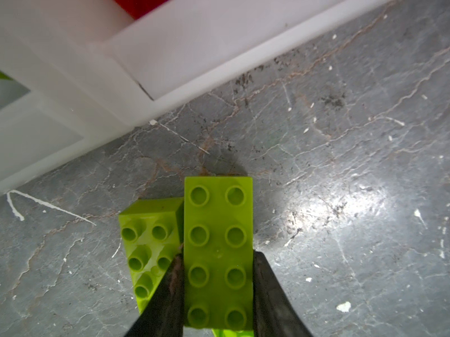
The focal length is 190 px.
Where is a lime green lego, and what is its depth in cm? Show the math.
Location: (219, 253)
Edges: (183, 253), (252, 253)
Span in pixels = 252 − 183 = 69 px
True span ≈ 3.0 cm
Depth = focal length × true span ÷ span in pixels = 190 × 3.0 ÷ 69 = 8.3 cm
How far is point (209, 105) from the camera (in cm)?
10.0
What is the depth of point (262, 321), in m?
0.06
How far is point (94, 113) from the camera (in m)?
0.07
